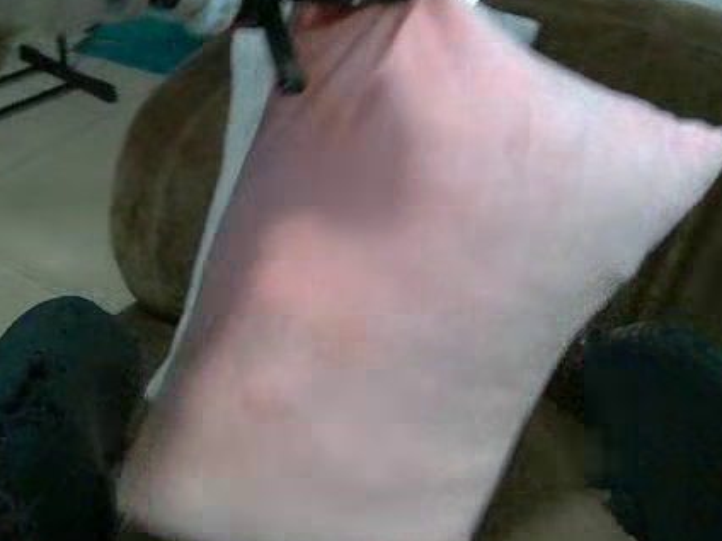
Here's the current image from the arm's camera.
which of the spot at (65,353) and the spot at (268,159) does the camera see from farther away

the spot at (268,159)

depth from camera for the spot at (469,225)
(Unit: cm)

43.0 centimetres

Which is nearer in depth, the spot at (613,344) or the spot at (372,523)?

the spot at (613,344)

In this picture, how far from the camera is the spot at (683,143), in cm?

44.7 centimetres

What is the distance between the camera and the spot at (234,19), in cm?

33.0 centimetres

